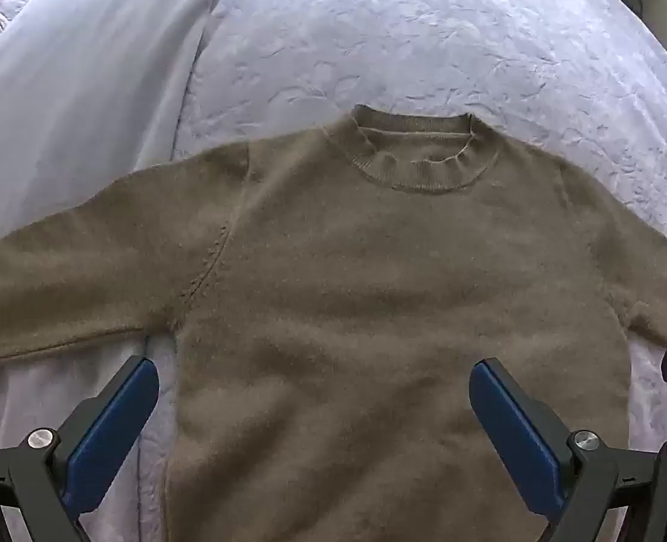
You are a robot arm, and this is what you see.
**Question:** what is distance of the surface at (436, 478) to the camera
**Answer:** 236mm.

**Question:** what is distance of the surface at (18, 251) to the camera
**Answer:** 265mm.

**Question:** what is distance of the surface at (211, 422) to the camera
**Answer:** 243mm.

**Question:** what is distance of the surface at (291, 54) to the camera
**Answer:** 379mm.

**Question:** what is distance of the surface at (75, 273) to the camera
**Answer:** 271mm.

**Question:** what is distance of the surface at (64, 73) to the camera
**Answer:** 344mm.

